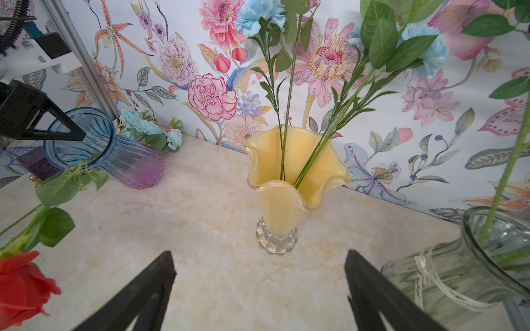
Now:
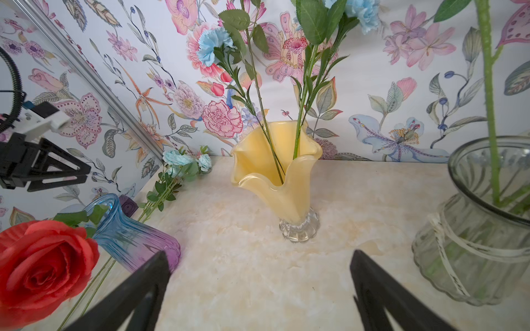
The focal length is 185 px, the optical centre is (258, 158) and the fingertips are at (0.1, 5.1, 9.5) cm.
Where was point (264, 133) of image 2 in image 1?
[280, 135]
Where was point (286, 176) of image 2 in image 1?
[318, 194]
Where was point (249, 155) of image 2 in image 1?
[262, 155]
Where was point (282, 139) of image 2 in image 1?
[297, 148]
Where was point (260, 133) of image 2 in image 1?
[277, 134]
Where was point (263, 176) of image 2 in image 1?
[295, 189]
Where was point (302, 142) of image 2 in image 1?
[329, 161]
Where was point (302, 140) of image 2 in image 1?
[330, 159]
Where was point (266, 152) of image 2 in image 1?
[276, 156]
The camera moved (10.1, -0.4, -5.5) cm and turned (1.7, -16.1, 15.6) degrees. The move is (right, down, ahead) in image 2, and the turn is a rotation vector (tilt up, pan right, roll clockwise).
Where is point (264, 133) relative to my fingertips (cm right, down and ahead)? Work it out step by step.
Match in image 1: (280, 135)
Lens distortion: small
Corrected for the turn = (280, 135) rotated by (-1.7, 16.1, -15.6) degrees = (328, 126)
Parallax in x = 328 - 264 = 64 px
Pixels from centre = 328 - 258 = 70 px
Depth = (focal length × move right - pixels from centre × move ahead) / parallax = (185 × 10.1 - 70 × (-5.5)) / 64 = (1868.5 - (-385)) / 64 = 2253.5 / 64 = 35.2 cm
Right of the camera ≈ 1.1 cm
Down from the camera ≈ -4.5 cm
Offset = (right, down, depth) - fingertips = (1.1, -4.5, 35.2) - (0.1, 5.1, 9.5) = (1.0, -9.6, 25.7) cm
Would the fingertips close on that exact spot? no
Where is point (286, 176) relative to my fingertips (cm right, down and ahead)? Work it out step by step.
Match in image 1: (318, 194)
Lens distortion: small
Corrected for the turn = (318, 194) rotated by (-1.7, 16.1, -15.6) degrees = (393, 178)
Parallax in x = 393 - 286 = 107 px
Pixels from centre = 393 - 258 = 135 px
Depth = (focal length × move right - pixels from centre × move ahead) / parallax = (185 × 10.1 - 135 × (-5.5)) / 107 = (1868.5 - (-742.5)) / 107 = 2611 / 107 = 24.4 cm
Right of the camera ≈ 3.6 cm
Down from the camera ≈ 2.1 cm
Offset = (right, down, depth) - fingertips = (3.6, 2.1, 24.4) - (0.1, 5.1, 9.5) = (3.5, -3.0, 14.9) cm
Would the fingertips close on that exact spot? no
